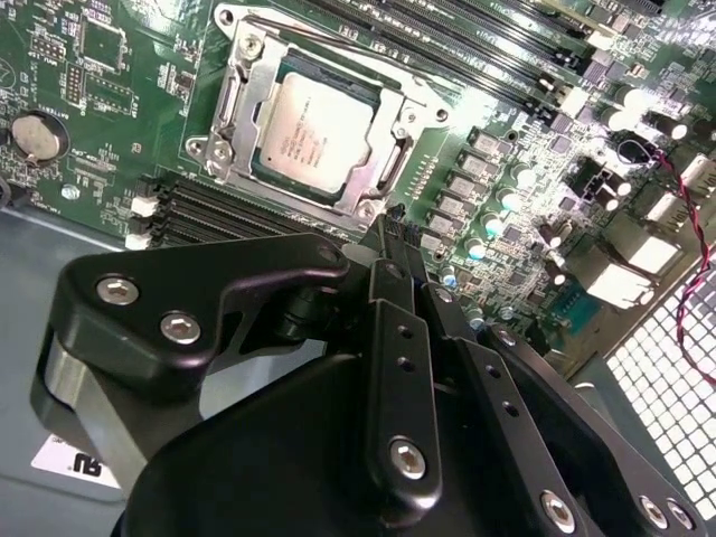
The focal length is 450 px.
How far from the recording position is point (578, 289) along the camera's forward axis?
8.84 inches

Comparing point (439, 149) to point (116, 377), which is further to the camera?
point (439, 149)

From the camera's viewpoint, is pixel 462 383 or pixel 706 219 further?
pixel 706 219

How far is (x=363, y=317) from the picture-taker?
0.103 metres

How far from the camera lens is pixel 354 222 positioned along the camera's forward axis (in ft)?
0.701

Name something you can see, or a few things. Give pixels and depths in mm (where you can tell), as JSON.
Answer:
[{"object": "cover", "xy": [232, 107], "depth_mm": 184}, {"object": "cpu", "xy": [319, 128], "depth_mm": 185}, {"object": "thin wire lever", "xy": [327, 39]}]

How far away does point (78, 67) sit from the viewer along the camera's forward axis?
18.3cm

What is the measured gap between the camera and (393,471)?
62mm

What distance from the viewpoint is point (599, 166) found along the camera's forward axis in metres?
0.188

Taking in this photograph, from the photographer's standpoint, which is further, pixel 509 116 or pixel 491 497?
pixel 509 116

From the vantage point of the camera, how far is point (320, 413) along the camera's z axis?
76mm

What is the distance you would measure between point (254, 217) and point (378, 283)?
0.116m

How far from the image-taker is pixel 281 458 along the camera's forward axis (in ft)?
0.213

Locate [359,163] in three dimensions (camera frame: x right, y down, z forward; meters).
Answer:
(0.001, -0.044, 0.194)

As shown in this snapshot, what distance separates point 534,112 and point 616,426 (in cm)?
13.6

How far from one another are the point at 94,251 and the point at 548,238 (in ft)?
0.716

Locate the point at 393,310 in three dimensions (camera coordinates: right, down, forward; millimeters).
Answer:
(8, 10, 100)

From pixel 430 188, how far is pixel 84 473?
6.71 inches
